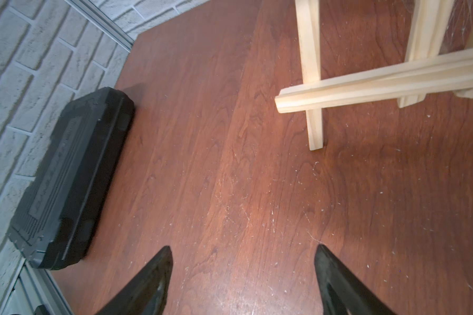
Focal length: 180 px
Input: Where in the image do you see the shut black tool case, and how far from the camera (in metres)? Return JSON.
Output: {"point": [70, 175], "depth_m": 0.36}
